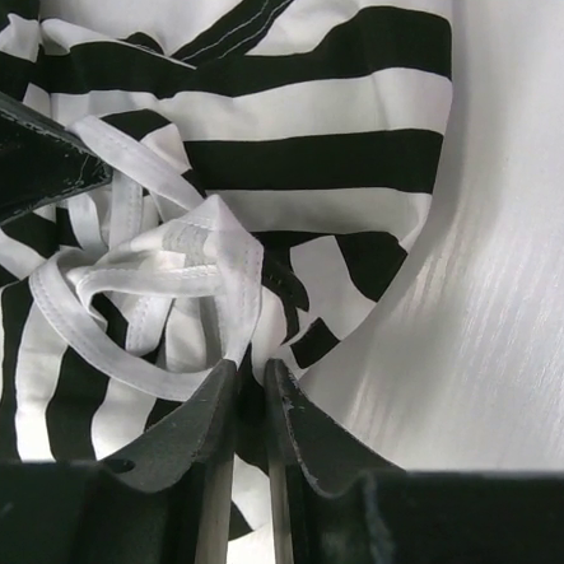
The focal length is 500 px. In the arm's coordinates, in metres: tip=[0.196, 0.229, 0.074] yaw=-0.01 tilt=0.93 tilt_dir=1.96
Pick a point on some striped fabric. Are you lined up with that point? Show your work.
Striped fabric: at (296, 105)
Going straight down, the gripper lands at: (251, 368)
Gap right in the picture ≈ -0.007 m, after correcting for the viewing angle (in raw pixels, the point is right of the landing spot)
Gap up in the picture ≈ 0.094 m
Picture right, in the arm's axes = (cos(yaw), sin(yaw)) = (cos(-0.01), sin(-0.01)) = (1.000, -0.010)
Picture up, in the arm's axes = (-sin(yaw), cos(yaw)) = (0.010, 1.000)
Move = gap right × picture right + gap up × picture up = -0.007 × (1.000, -0.010) + 0.094 × (0.010, 1.000) = (-0.006, 0.094) m
Target = tip + move = (0.196, 0.229) + (-0.006, 0.094) = (0.190, 0.323) m
Distance to move = √((-0.006)² + 0.094²) = 0.094 m
Lined up (within 0.02 m)? 0.094 ≥ 0.02, so no
